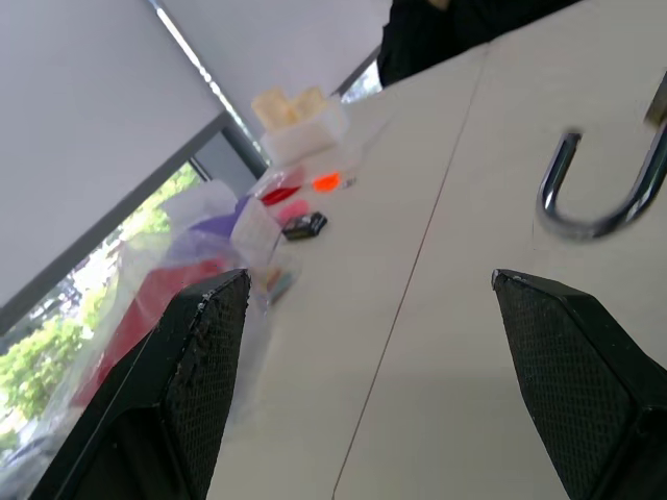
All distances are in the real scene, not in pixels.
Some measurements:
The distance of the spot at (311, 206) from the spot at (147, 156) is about 18.2 inches.
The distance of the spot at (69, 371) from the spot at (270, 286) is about 7.8 inches.
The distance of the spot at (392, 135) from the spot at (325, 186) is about 4.3 inches.
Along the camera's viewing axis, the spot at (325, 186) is 19.9 inches out.
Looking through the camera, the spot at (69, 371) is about 14.4 inches away.
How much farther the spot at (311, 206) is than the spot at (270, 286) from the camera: 5.1 inches.
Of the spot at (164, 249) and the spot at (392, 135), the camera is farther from the spot at (392, 135).
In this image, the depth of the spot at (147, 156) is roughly 30.7 inches.
